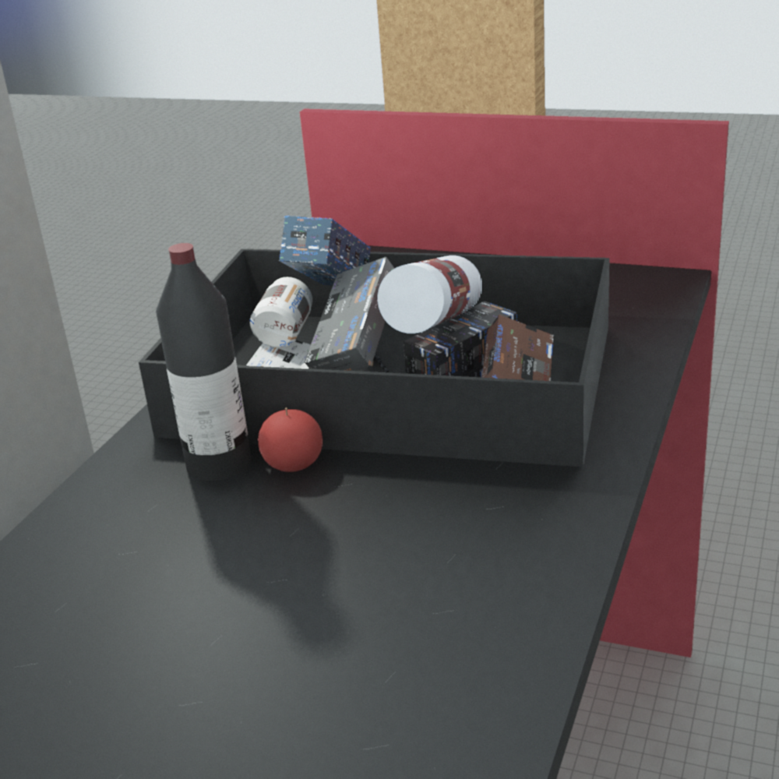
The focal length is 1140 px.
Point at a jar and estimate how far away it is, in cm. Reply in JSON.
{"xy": [281, 312], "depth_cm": 164.8}
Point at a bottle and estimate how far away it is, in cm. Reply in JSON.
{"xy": [202, 371], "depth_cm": 142.3}
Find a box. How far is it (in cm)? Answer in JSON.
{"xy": [321, 248], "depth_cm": 161.0}
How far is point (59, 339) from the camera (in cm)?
302.6
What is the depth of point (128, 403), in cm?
353.2
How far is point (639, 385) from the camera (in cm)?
163.3
